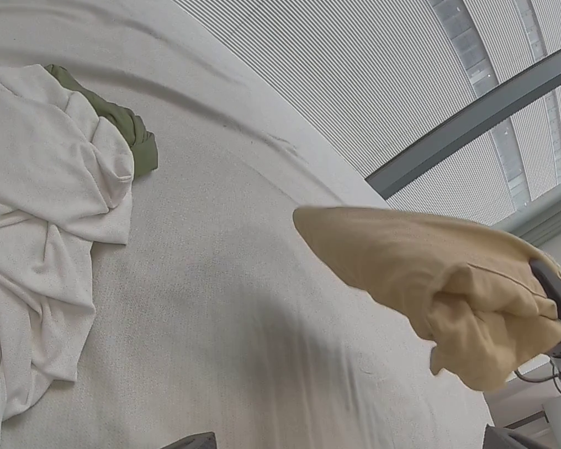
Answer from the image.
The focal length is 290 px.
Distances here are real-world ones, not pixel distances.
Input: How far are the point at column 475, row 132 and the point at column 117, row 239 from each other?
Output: About 144.6 centimeters.
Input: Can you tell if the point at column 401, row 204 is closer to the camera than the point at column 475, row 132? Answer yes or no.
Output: No.
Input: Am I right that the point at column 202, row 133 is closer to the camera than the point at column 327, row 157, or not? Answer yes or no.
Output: Yes.
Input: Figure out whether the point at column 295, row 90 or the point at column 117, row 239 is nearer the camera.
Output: The point at column 117, row 239.
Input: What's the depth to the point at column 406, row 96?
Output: About 117.6 centimeters.
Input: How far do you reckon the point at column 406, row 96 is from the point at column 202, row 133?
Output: About 107.5 centimeters.
